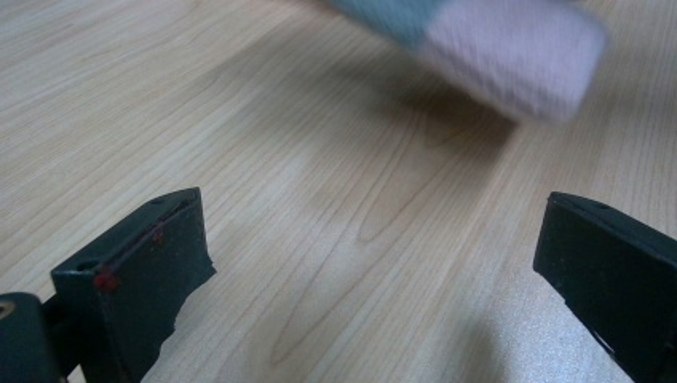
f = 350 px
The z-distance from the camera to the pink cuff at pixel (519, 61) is 11.3 centimeters.
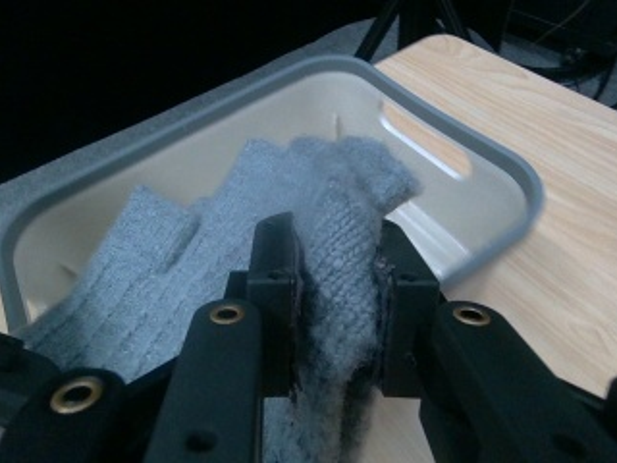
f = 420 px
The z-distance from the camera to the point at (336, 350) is 8.3 centimeters.
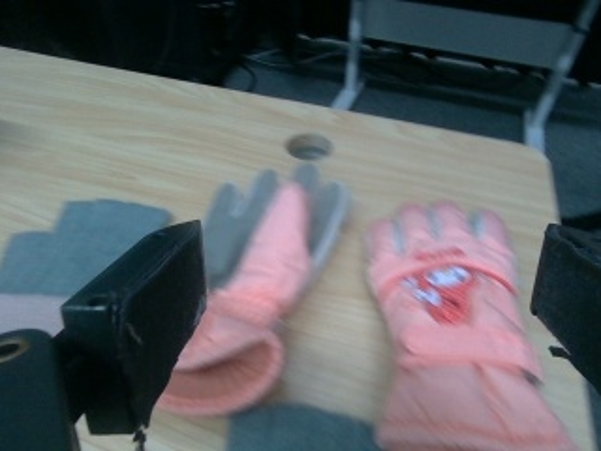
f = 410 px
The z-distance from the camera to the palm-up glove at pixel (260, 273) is 26.6 centimeters.
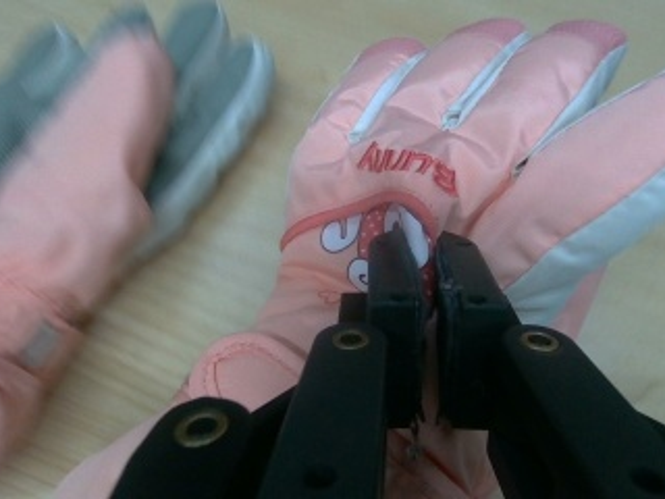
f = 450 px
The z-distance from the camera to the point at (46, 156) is 15.7 centimeters.
